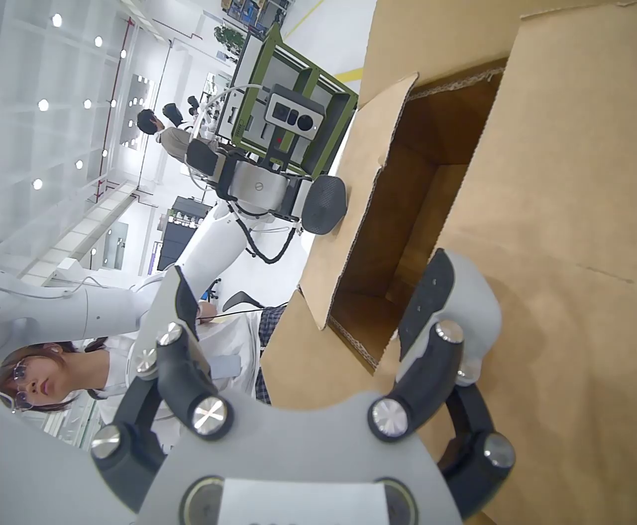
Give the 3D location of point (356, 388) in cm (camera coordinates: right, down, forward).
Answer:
(3.8, 10.3, 17.9)

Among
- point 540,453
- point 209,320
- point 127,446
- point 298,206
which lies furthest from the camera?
point 209,320

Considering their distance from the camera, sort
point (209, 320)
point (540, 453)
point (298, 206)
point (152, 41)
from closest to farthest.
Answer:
point (540, 453)
point (298, 206)
point (209, 320)
point (152, 41)

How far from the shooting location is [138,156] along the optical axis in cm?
559.2

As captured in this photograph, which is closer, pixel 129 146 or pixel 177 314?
pixel 177 314

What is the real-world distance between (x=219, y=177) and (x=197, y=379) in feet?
0.67

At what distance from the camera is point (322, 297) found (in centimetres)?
23.7

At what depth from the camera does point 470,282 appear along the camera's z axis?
0.252 feet

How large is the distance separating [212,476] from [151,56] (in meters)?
7.61

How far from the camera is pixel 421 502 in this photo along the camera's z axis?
0.04 m

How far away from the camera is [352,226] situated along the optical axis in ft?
0.70

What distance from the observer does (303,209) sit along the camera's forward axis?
0.798 ft

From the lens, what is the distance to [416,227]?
1.119 ft

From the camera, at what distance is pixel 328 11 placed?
2917mm

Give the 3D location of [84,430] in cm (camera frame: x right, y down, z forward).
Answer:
(-345.2, 276.0, 340.8)

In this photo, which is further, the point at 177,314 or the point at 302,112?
the point at 302,112

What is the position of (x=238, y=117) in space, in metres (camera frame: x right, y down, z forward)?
(-0.475, -0.945, 1.614)

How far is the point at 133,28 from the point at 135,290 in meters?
7.52

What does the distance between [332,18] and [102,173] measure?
6.03 meters

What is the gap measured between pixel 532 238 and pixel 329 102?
2.03 metres

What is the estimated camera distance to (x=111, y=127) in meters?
5.32

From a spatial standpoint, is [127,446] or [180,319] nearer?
[127,446]
